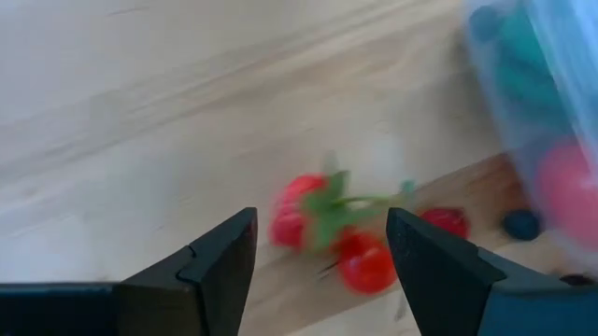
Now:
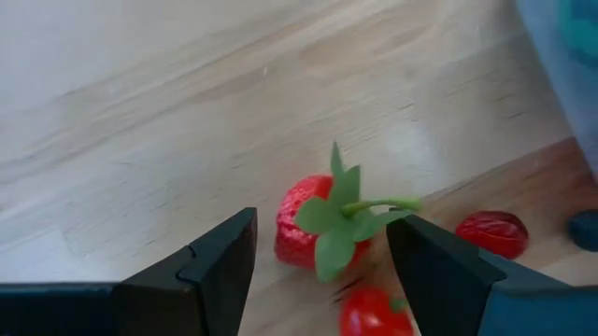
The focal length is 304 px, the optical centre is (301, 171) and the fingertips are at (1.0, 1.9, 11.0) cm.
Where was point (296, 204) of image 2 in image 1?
[291, 197]
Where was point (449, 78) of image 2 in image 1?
[415, 100]
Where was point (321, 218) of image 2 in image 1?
[313, 206]
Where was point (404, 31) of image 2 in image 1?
[380, 60]
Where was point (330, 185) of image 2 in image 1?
[321, 184]
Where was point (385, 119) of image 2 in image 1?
[364, 129]
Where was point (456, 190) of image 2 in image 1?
[417, 191]
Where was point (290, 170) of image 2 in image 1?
[285, 168]
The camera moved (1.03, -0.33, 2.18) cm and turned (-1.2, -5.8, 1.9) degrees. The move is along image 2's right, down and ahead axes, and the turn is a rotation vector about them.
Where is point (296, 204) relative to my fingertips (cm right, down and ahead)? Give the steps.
Same point in image 1: (291, 197)
Lens distortion: small
Without the rotation = (291, 197) rotated by (1.2, 5.8, -1.9) degrees = (323, 190)
Disparity in x = 323 - 296 = 27 px
Pixels from centre = 323 - 301 = 22 px
Depth = (focal length · move right - pixels from centre · move ahead) / disparity = (304 · 1.03 - 22 · 2.18) / 27 = (313.12 - 47.96) / 27 = 265.16 / 27 = 9.8 cm
Right of the camera = (x - centre x) · depth / focal length = (296 - 301) · 9.8 / 304 = -0.2 cm
Down from the camera = (y - centre y) · depth / focal length = (204 - 171) · 9.8 / 304 = 1.1 cm
From the fingertips = (right, down, depth) - fingertips = (-0.2, 1.1, 9.8) - (1.0, 1.9, 11.0) = (-1.2, -0.8, -1.2) cm
Between the fingers? maybe
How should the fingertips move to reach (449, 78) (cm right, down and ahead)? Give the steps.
Same point in image 1: (415, 100)
Lens distortion: small
Without the rotation = (415, 100) rotated by (1.2, 5.8, -1.9) degrees = (450, 85)
Disparity in y = 85 - 78 = 7 px, too small to triangulate
Depth ≈ 11.5 cm
Right of the camera = (x - centre x) · depth / focal length = (449 - 301) · 11.5 / 304 = 5.6 cm
Down from the camera = (y - centre y) · depth / focal length = (78 - 171) · 11.5 / 304 = -3.5 cm
From the fingertips = (right, down, depth) - fingertips = (5.6, -3.5, 11.5) - (1.0, 1.9, 11.0) = (4.6, -5.4, 0.5) cm
Between the fingers? no
